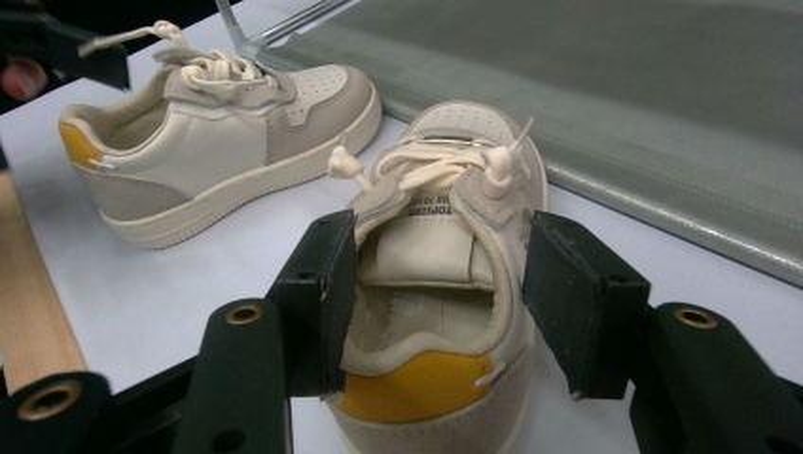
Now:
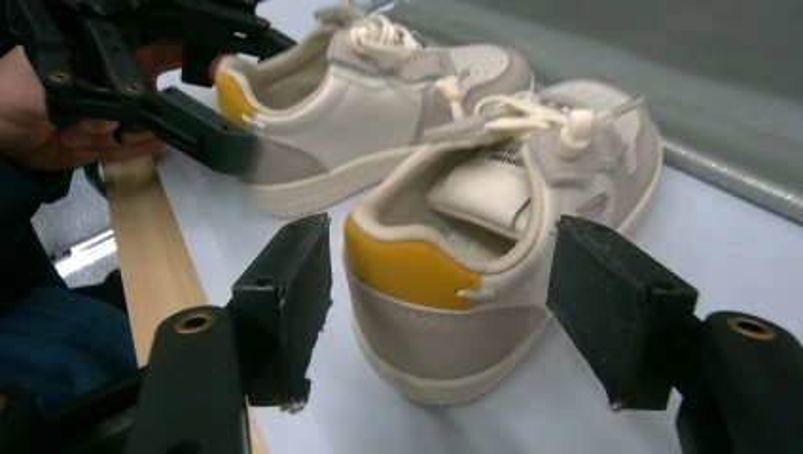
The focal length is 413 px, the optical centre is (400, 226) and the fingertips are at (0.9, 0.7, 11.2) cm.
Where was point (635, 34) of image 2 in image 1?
[514, 53]
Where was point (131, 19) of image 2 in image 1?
out of view
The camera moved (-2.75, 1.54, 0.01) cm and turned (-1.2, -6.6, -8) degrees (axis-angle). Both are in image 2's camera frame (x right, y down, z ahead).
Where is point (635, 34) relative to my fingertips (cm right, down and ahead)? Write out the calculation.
In image 1: (514, 53)
Lens distortion: small
Without the rotation = (514, 53) rotated by (1.2, 6.6, 8) degrees = (594, 57)
Shift in x = 594 - 635 = -41 px
Pixels from centre = 594 - 400 = 194 px
Depth = (focal length * move right - pixels from centre * move ahead) / shift = (413 * (-2.75) - 194 * 0.01) / (-41) = (-1135.75 - 1.94) / (-41) = -1137.69 / (-41) = 27.7 cm
Right of the camera ≈ 15.9 cm
Down from the camera ≈ -13.1 cm
From the fingertips = (right, down, depth) - fingertips = (15.9, -13.1, 27.7) - (0.9, 0.7, 11.2) = (15.0, -13.8, 16.5) cm
Would the fingertips close on that exact spot? no
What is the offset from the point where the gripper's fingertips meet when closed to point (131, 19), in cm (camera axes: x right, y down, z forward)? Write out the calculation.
In image 1: out of view, so can't triangulate
Depth ≈ 20.1 cm
Right of the camera ≈ -13.2 cm
Down from the camera ≈ -10.2 cm
From the fingertips = (right, down, depth) - fingertips = (-13.2, -10.2, 20.1) - (0.9, 0.7, 11.2) = (-14.1, -10.9, 8.9) cm
Would the fingertips close on that exact spot? no
